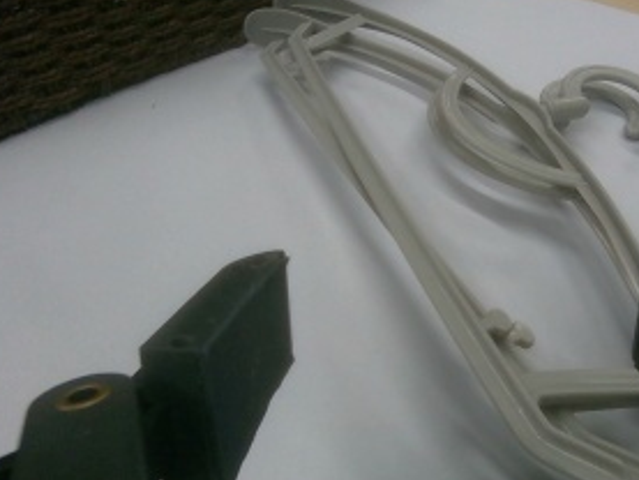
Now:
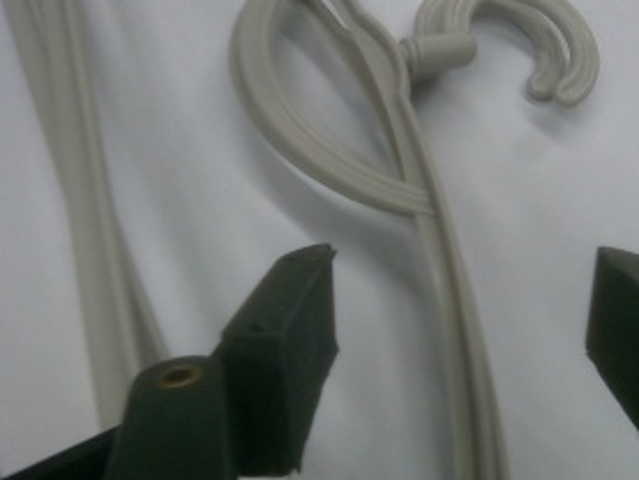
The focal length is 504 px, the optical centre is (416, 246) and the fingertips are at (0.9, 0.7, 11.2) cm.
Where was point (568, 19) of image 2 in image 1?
out of view
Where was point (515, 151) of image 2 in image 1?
[626, 169]
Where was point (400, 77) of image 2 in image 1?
[546, 120]
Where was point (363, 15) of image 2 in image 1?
[513, 92]
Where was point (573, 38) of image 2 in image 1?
out of view
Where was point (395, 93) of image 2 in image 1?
[545, 128]
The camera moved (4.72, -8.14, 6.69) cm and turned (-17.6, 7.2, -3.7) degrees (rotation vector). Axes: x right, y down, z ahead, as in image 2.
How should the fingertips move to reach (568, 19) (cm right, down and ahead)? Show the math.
Same point in image 1: out of view, so can't triangulate
Estimated depth ≈ 19.9 cm
Right of the camera ≈ 6.1 cm
Down from the camera ≈ -9.1 cm
From the fingertips = (right, down, depth) − fingertips = (6.1, -9.1, 19.9) − (0.9, 0.7, 11.2) = (5.2, -9.8, 8.7) cm
Would closing now pinch that exact spot? no
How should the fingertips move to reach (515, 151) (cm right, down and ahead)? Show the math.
Same point in image 1: (626, 169)
Lens distortion: small
With the camera's turn undone = (626, 169) rotated by (17.6, -7.2, 3.7) degrees = (580, 18)
Disparity in y = 18 − 151 = -133 px
Pixels from centre = 18 − 246 = -228 px
Depth = (focal length × move down − pixels from centre × move ahead) ÷ disparity = (504 × (-8.14) − (-228) × 6.69) ÷ (-133) = (-4102.56 − (-1525.32)) ÷ (-133) = -2577.24 ÷ (-133) = 19.4 cm
Right of the camera = (x − centre x) × depth ÷ focal length = (515 − 416) × 19.4 ÷ 504 = 3.8 cm
Down from the camera = (y − centre y) × depth ÷ focal length = (151 − 246) × 19.4 ÷ 504 = -3.7 cm
From the fingertips = (right, down, depth) − fingertips = (3.8, -3.7, 19.4) − (0.9, 0.7, 11.2) = (2.9, -4.4, 8.2) cm
Would closing now pinch that exact spot? no
